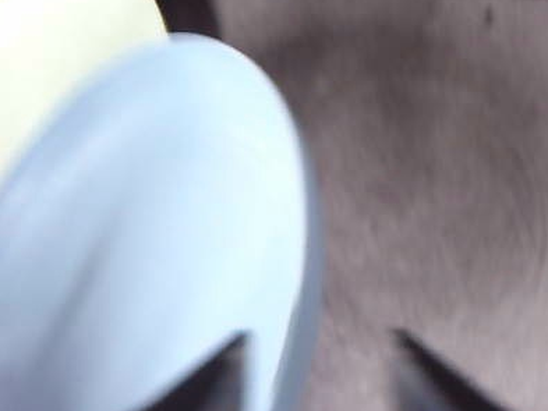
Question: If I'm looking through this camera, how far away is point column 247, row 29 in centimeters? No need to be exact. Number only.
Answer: 30

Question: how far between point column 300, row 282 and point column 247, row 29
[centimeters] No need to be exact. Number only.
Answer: 18

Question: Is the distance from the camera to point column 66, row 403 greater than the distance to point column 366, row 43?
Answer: no

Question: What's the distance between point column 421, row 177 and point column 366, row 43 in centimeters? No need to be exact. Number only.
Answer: 6

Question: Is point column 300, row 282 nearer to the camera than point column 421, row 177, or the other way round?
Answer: point column 300, row 282

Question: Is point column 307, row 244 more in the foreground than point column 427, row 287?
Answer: yes

